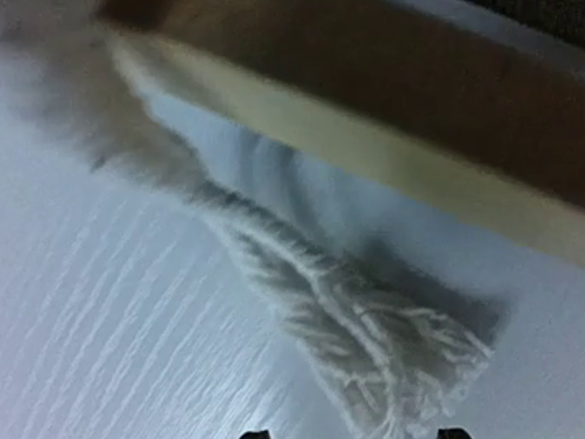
What's the distance to pixel (206,346) from the camera position? Use a full sentence.
Answer: Pixel (206,346) has a depth from the camera of 0.143 m.
Camera-to-pixel (544,418) range? Use a full sentence.
Answer: Relative to the camera, pixel (544,418) sits at a depth of 0.127 m.
distance from camera to pixel (175,306)? Use a full sentence.
Answer: Pixel (175,306) appears at a camera distance of 0.145 m.
Give me the depth of pixel (283,170). Use a full sentence.
Answer: Judging by eye, pixel (283,170) is 0.140 m from the camera.
Quick one: pixel (56,199) nearer the lens than pixel (580,285)?
Answer: no
Compute the depth of pixel (382,375) in camera coordinates. Use a full sentence.
Answer: The distance from the camera to pixel (382,375) comes out to 0.135 m.
